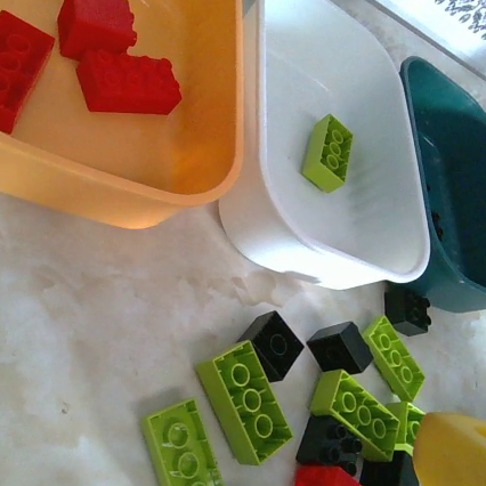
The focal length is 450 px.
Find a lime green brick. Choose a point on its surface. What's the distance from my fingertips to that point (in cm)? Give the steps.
Where the fingertips would meet: at (191, 433), depth ≈ 9.4 cm
Lime green brick: at (234, 379), depth ≈ 25.8 cm
Forward = object depth - fingertip depth = 25.8 - 9.4 = 16.4 cm
Right of the fingertips ≈ 2.6 cm
Down from the fingertips ≈ 2.9 cm
Straight-line distance = sqrt(forward^2 + right^2 + down^2) = sqrt(16.4^2 + 2.6^2 + 2.9^2) = 16.9 cm
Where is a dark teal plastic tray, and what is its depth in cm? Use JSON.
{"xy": [480, 265], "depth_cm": 45.2}
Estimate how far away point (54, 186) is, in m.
0.219
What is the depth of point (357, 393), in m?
0.311
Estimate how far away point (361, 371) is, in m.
0.302
